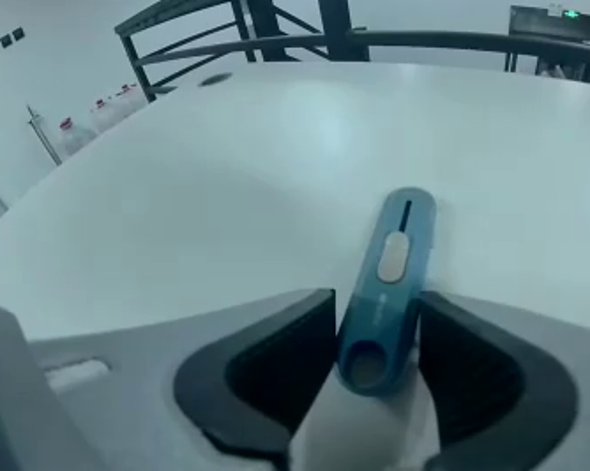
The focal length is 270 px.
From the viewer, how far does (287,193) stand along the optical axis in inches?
8.22

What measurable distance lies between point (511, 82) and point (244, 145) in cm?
32.2

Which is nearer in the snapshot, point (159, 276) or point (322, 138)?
point (159, 276)

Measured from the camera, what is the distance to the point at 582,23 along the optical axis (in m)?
2.073

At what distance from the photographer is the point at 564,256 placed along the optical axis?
4.10 inches

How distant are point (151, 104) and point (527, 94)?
2.052 ft

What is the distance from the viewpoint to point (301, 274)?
162mm

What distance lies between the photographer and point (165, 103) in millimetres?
463

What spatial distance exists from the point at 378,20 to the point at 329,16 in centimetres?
608.3

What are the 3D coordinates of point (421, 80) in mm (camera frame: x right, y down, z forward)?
(149, -188, 263)

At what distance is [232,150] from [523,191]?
266 millimetres

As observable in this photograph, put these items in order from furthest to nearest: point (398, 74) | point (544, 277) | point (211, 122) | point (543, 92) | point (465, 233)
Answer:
point (211, 122), point (398, 74), point (543, 92), point (465, 233), point (544, 277)

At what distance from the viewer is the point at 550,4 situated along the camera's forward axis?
2.207m

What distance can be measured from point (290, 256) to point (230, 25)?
7.322 feet

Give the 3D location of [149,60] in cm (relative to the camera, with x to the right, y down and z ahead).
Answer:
(-88.4, -89.6, 128.6)

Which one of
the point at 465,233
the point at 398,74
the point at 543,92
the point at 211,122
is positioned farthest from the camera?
the point at 211,122

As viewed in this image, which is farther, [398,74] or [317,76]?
[317,76]

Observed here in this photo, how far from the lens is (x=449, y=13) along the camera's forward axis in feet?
11.686

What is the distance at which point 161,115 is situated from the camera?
0.421 meters

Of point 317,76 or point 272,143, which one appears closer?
point 272,143

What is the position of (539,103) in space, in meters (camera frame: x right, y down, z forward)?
(0.247, -0.125, 0.174)

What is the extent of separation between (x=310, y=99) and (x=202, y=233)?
0.206m

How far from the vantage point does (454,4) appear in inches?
131.70
